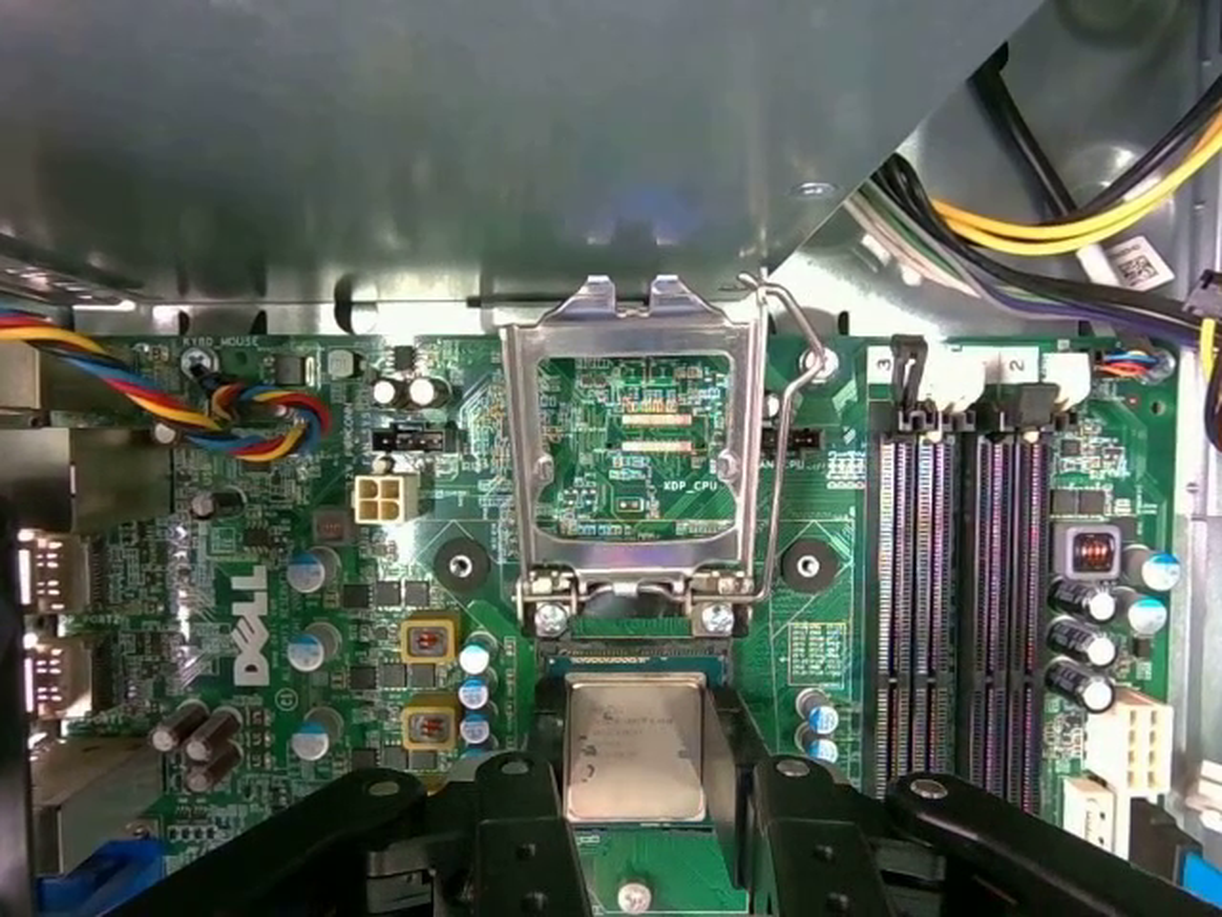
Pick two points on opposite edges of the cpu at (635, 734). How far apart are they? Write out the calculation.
Actual size ≈ 3.2 cm
Endpoints: (635, 675), (635, 822)
Apparent size = 822 − 675 = 147 px
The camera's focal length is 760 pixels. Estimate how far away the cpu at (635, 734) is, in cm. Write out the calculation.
Distance from the camera = focal length × actual size / apparent size = 760 × 3.2 / 147 = 16.5 cm
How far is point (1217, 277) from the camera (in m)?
0.132
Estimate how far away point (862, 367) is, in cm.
16.1
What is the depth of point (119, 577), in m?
0.164
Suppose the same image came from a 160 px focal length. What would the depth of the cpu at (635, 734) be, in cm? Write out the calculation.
Distance from the camera = focal length × actual size / apparent size = 160 × 3.2 / 147 = 3.5 cm
